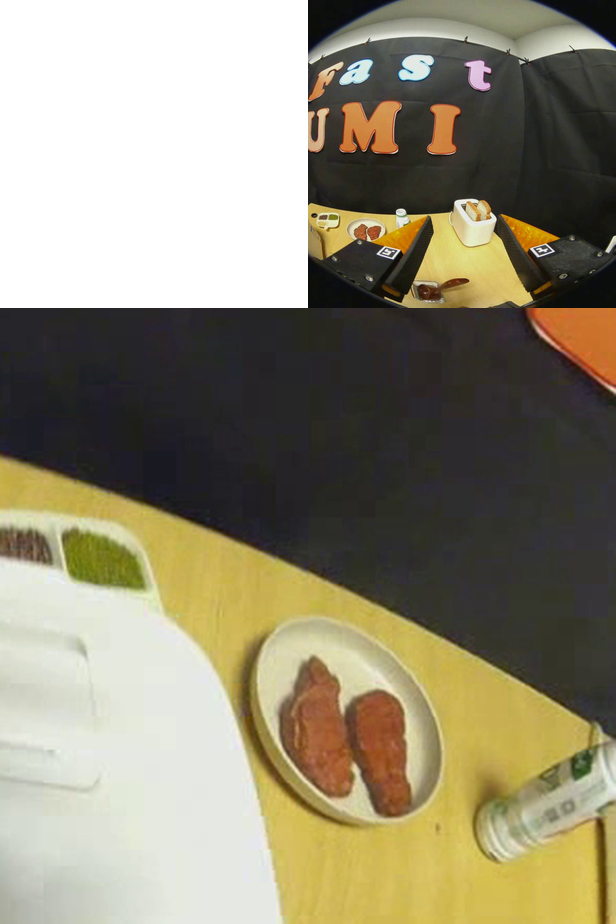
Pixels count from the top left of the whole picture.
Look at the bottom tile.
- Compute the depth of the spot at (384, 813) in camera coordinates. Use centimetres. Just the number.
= 54.9
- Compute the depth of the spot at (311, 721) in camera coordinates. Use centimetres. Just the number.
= 54.9
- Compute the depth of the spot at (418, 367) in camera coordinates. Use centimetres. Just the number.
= 56.0
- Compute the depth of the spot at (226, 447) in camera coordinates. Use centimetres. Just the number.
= 63.9
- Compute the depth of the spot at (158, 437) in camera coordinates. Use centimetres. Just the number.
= 63.3
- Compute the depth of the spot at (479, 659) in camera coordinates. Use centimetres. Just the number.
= 84.4
